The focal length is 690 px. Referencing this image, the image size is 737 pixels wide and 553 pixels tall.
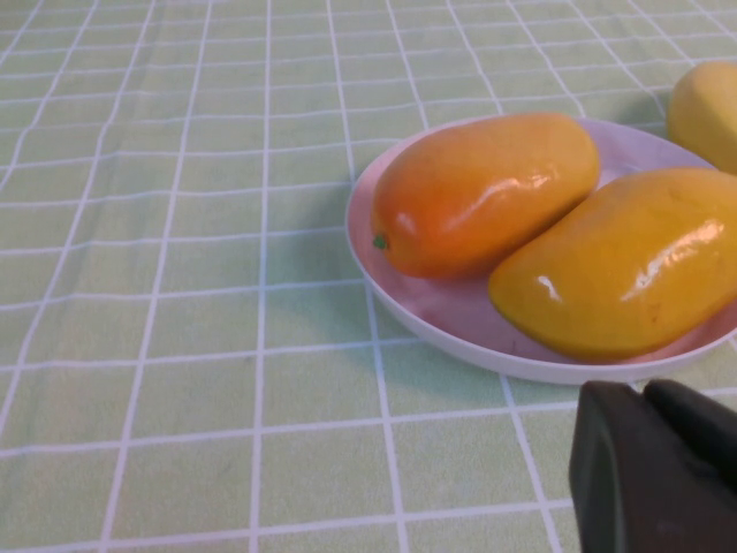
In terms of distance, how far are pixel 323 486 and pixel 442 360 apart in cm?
7.2

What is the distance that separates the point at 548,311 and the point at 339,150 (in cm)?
19.1

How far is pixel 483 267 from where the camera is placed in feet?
0.96

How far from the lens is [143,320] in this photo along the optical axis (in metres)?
0.30

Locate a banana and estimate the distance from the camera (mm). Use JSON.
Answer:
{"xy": [705, 110], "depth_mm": 352}

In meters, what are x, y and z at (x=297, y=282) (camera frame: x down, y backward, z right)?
(-0.001, -0.317, -0.030)

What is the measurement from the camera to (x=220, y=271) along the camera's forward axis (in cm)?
32.5

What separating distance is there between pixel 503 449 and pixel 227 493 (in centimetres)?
9.8

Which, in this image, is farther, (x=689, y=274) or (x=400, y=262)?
(x=400, y=262)

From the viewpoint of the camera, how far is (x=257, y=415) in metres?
0.26

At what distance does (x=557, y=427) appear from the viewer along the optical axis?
0.26m

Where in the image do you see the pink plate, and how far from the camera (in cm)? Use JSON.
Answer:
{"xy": [438, 312], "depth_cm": 29.8}

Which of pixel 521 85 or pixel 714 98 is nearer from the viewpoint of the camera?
pixel 714 98

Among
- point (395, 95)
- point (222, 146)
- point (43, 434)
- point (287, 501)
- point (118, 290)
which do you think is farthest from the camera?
point (395, 95)

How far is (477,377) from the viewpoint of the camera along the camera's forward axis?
0.27 metres

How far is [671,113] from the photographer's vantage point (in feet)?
1.24

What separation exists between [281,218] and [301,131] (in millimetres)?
85

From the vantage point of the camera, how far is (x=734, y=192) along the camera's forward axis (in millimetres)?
267

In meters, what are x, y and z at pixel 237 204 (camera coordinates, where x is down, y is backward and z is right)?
(-0.043, -0.363, -0.066)
